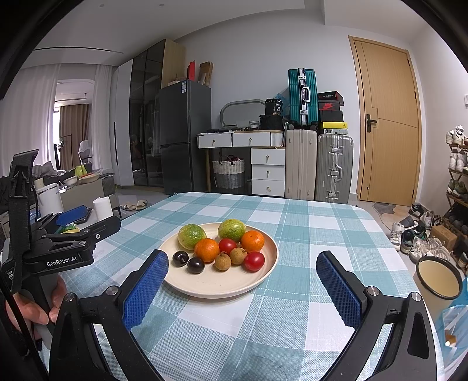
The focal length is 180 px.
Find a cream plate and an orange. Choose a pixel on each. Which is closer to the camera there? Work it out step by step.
Cream plate: pixel (213, 283), depth ≈ 23.5 cm
Orange: pixel (252, 241), depth ≈ 29.4 cm
Depths: 23.5 < 29.4
Closer to the camera: cream plate
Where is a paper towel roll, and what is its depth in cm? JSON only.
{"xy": [103, 208], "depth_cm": 51.8}
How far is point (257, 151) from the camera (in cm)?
170.7
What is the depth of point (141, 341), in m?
0.13
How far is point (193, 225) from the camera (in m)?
0.31
